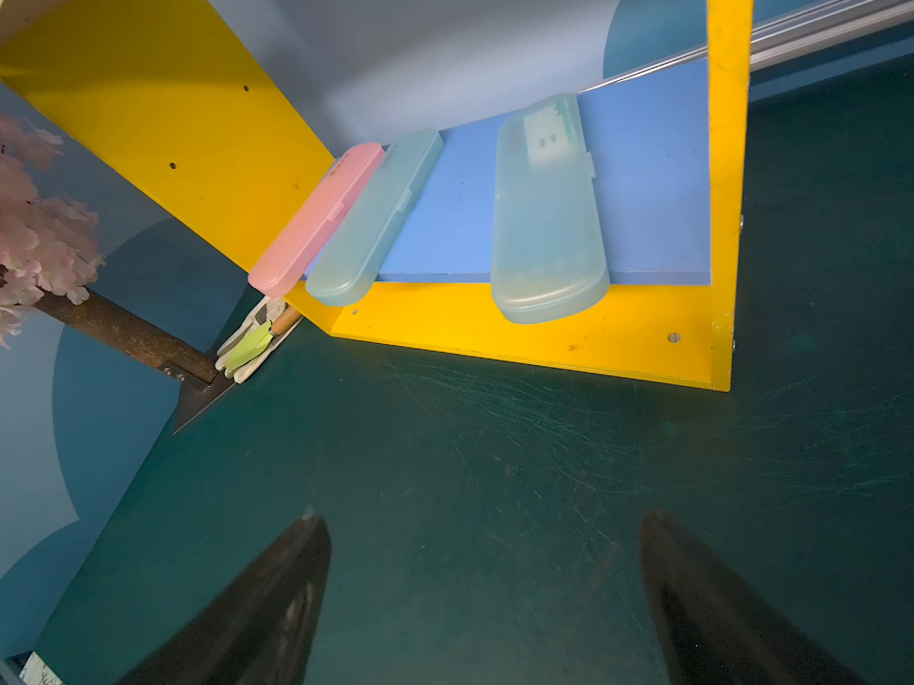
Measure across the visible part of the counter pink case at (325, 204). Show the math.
Physical size ≈ 21.8 cm
Opposite edges: (262, 292), (371, 142)
Size in the image = √((371 - 262)² + (292 - 142)²) = 185 px
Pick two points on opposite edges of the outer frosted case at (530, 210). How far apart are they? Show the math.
Physical size ≈ 7.5 cm
Opposite edges: (494, 216), (595, 202)
Size in the image = √((595 - 494)² + (216 - 202)²) = 102 px
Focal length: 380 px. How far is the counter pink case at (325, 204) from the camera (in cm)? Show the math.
Distance = focal length × physical size / size in the image = 380 × 21.8 / 185 = 44.8 cm
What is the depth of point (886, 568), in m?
0.226
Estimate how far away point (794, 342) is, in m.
0.307
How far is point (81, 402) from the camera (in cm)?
59.5
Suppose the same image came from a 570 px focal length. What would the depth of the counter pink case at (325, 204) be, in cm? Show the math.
Distance = focal length × physical size / size in the image = 570 × 21.8 / 185 = 67.2 cm
